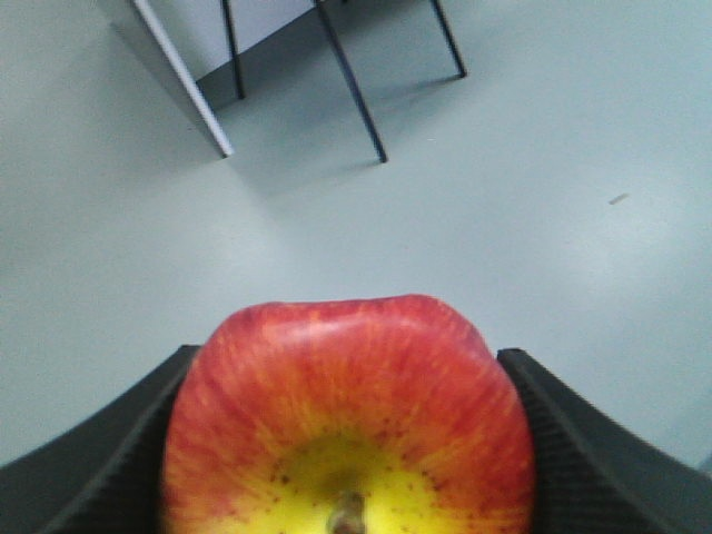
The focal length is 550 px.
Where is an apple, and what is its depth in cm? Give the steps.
Position in the image: (349, 416)
Opposite edges: (171, 414), (524, 414)
Size in pixels = 524 − 171 = 353 px
Physical size ≈ 5.9 cm
Distance = focal length × physical size / size in pixels = 550 × 5.9 / 353 = 9.2 cm
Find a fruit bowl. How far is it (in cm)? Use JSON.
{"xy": [90, 481], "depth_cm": 6.9}
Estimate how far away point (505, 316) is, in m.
1.18
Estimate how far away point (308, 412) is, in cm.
8.8
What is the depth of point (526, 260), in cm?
123.5
